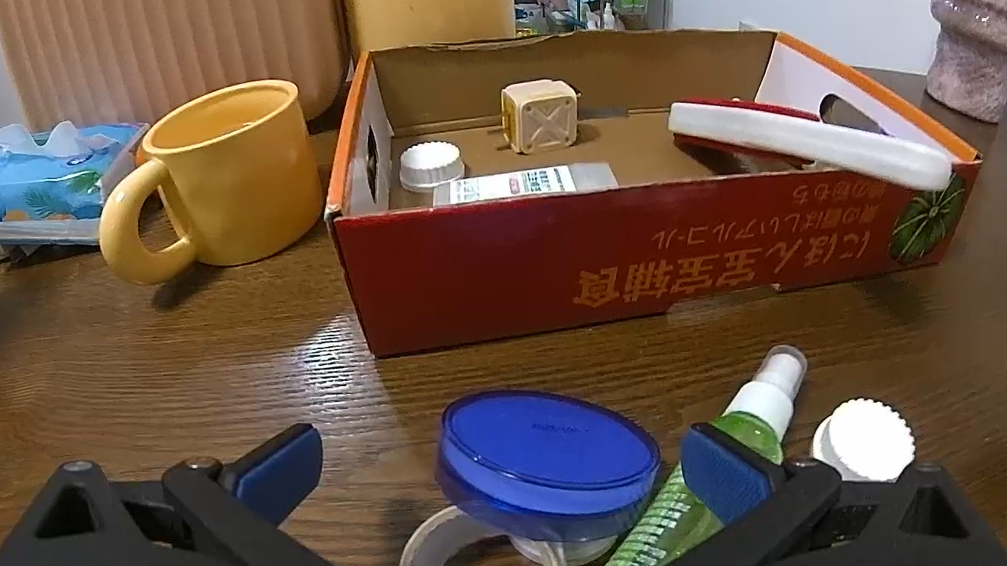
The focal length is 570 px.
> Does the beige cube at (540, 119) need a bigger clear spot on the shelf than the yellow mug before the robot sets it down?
no
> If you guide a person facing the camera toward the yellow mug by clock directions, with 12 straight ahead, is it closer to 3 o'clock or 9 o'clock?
3 o'clock
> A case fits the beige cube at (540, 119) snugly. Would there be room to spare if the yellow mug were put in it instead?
no
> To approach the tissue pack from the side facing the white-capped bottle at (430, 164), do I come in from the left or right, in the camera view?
right
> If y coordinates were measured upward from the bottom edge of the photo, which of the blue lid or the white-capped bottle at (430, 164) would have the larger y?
the white-capped bottle
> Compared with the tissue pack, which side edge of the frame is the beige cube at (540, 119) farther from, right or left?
left
